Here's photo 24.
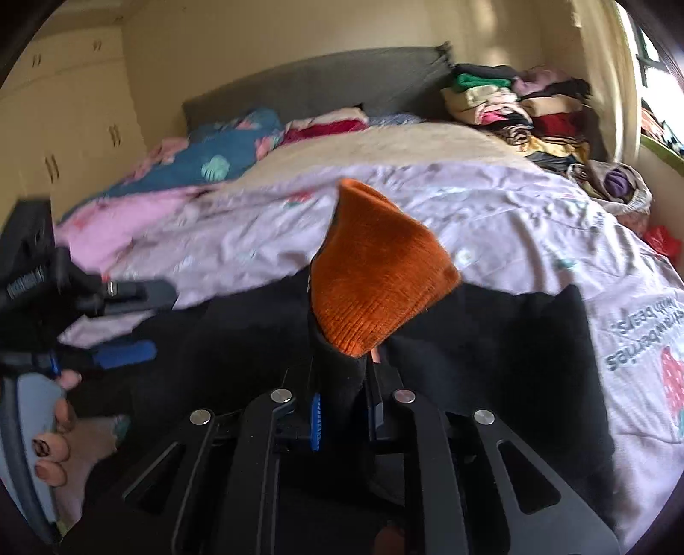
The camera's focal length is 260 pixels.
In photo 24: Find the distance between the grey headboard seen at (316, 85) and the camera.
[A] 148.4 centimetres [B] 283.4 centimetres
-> A
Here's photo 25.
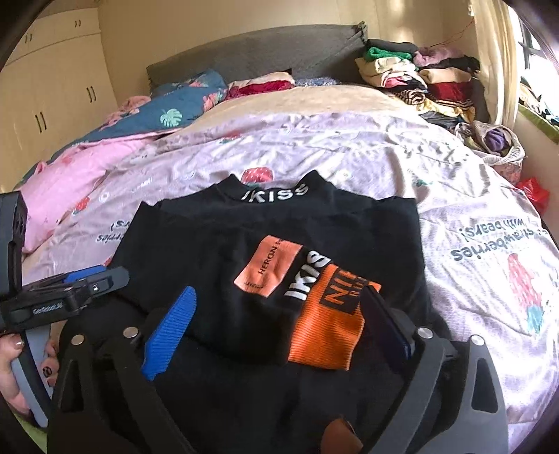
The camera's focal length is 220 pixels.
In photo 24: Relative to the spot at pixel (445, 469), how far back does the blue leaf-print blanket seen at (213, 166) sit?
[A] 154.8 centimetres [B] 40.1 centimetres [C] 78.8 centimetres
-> C
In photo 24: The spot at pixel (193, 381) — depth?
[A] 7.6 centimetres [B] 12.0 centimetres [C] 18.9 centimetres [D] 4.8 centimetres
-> C
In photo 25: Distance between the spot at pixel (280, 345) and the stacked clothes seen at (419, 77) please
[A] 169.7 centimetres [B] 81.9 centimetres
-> A
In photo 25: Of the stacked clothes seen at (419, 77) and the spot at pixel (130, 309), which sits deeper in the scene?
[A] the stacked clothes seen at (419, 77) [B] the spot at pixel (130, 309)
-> A
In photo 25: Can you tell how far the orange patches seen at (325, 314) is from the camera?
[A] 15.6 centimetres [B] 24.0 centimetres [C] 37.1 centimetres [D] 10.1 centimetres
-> A
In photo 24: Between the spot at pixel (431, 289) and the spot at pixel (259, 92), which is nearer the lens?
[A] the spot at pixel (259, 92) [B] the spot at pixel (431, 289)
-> B
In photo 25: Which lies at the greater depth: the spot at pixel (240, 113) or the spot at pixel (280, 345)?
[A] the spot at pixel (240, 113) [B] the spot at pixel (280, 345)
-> A
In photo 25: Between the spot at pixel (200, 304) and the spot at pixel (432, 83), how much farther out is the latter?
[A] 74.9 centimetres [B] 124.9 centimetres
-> A
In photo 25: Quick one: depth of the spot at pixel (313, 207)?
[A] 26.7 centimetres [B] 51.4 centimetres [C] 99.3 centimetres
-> A
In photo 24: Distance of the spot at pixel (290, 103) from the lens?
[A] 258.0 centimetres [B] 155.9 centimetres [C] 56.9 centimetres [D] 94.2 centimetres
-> B
